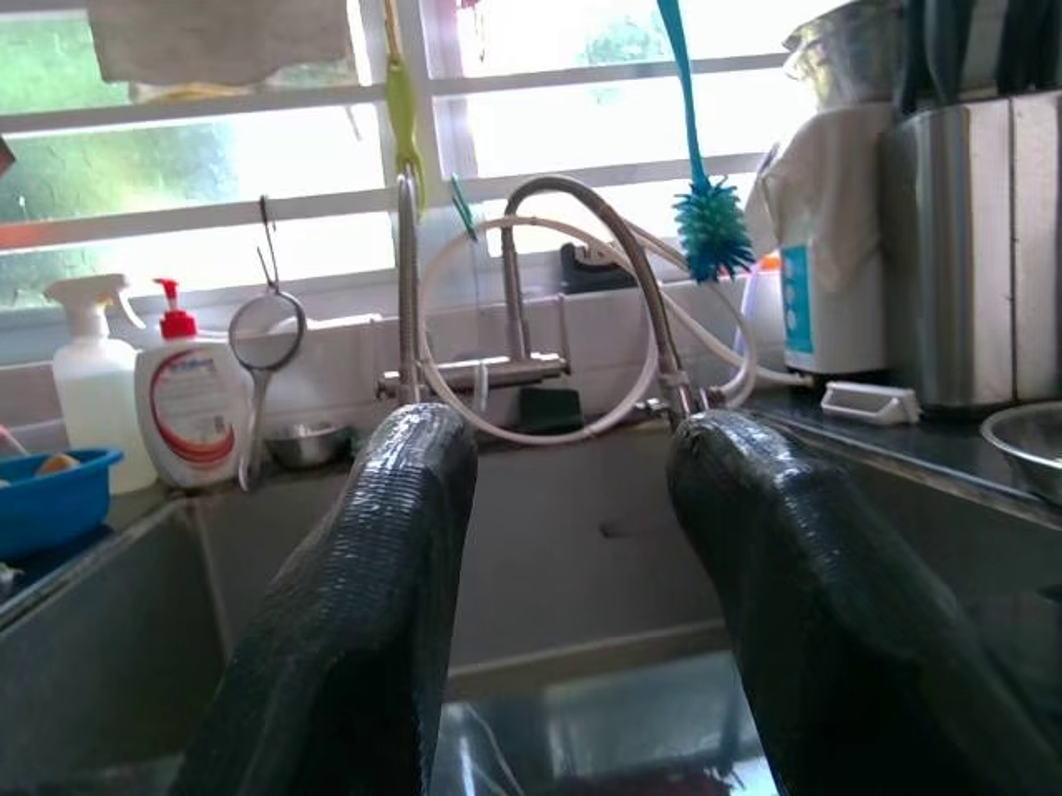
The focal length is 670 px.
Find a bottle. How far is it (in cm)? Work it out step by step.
Pixel: (93, 365)
Opposite edges: (57, 389), (133, 382)
Size in the image = sqrt((133 - 57)**2 + (389 - 382)**2) = 76 px
True size ~ 6.8 cm
Distance from the camera = focal length * true size / size in the image = 670 * 6.8 / 76 = 59.9 cm
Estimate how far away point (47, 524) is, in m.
0.455
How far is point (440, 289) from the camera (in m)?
0.682
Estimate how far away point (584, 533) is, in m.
0.644
